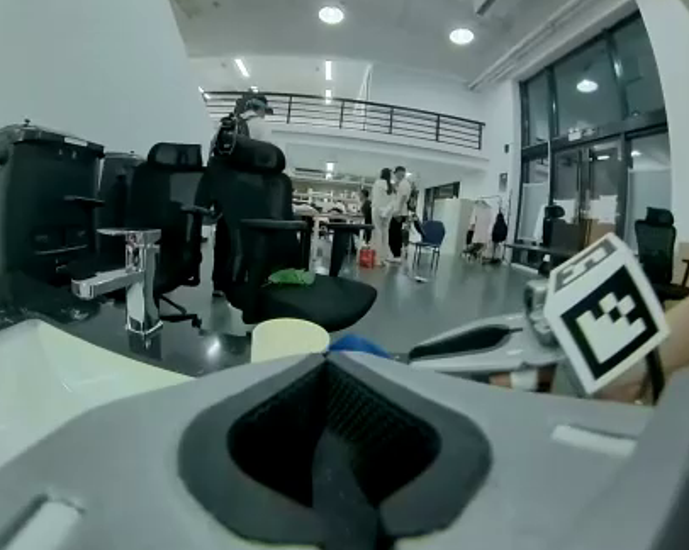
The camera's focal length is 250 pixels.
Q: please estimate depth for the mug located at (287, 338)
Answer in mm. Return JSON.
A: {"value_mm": 266}
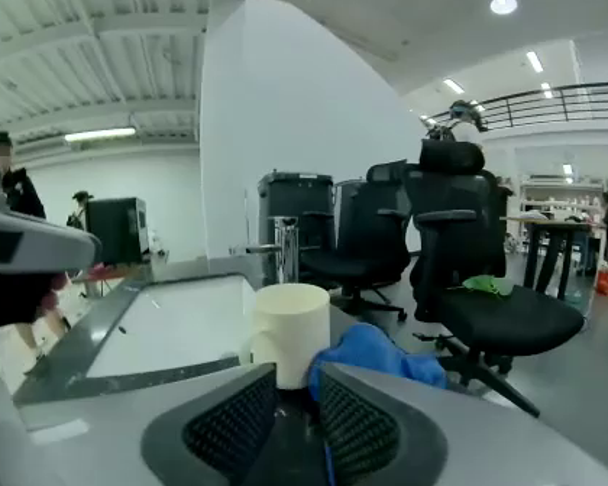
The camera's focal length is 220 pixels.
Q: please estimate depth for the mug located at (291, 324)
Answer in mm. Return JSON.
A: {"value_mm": 184}
